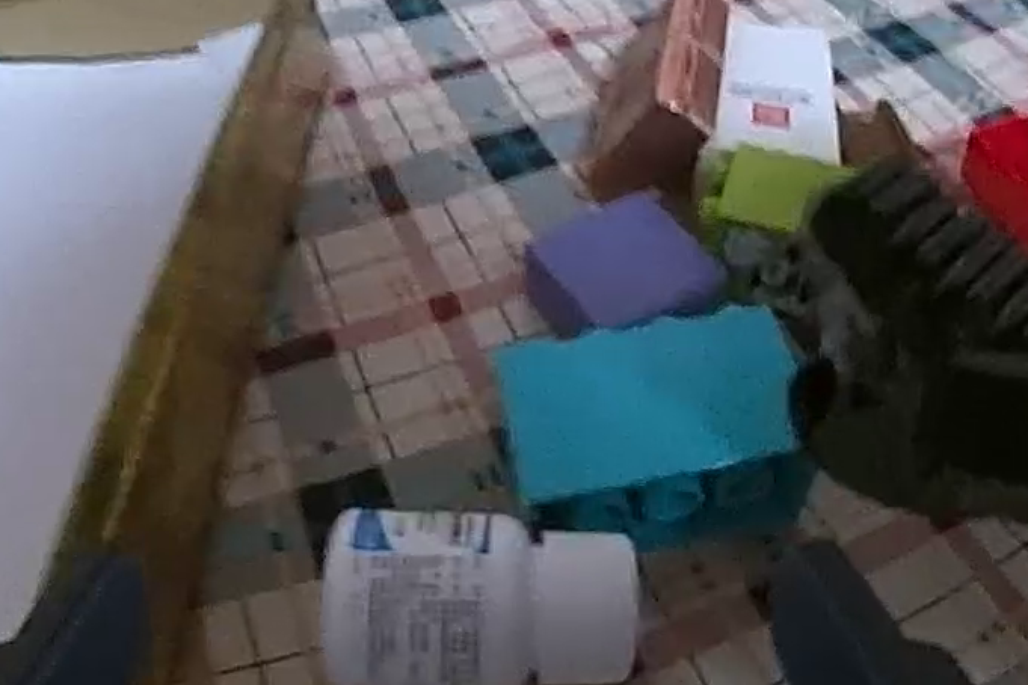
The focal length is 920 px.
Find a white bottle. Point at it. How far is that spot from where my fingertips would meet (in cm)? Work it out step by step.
Where the fingertips would meet: pixel (456, 549), depth ≈ 13.1 cm
White bottle: pixel (446, 607), depth ≈ 15.2 cm
Ahead = object depth - fingertip depth = 15.2 - 13.1 = 2.1 cm
Right of the fingertips ≈ -0.2 cm
Down from the fingertips ≈ 1.6 cm
Distance = √(ahead² + right² + down²) = √(2.1² + (-0.2)² + 1.6²) = 2.6 cm
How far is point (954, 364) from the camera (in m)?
0.117
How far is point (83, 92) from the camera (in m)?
0.316
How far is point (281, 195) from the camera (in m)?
0.255
